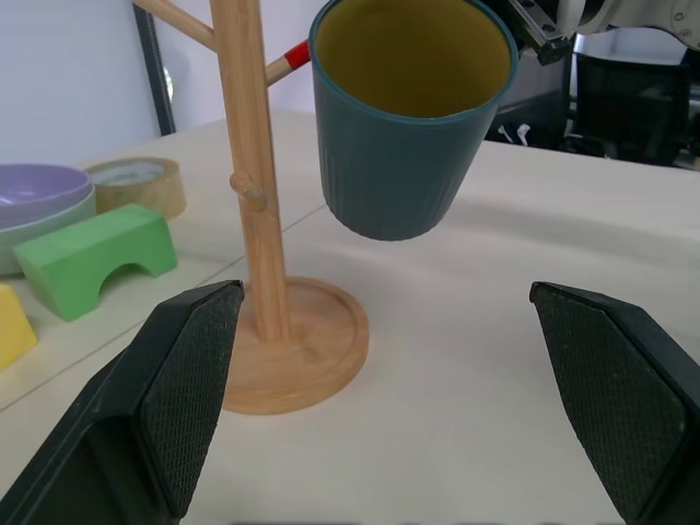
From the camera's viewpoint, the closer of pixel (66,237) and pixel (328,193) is pixel (328,193).
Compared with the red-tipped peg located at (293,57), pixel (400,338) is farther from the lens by 9.7 centimetres.
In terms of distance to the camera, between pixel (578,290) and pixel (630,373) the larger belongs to pixel (578,290).
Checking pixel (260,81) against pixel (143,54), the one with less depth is pixel (260,81).
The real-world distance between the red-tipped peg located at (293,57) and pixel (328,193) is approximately 6.7 centimetres.
